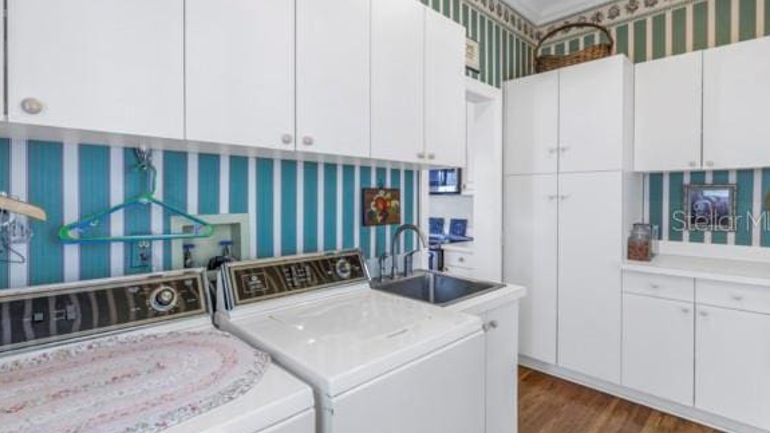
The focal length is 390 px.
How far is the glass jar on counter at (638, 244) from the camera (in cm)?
258.2
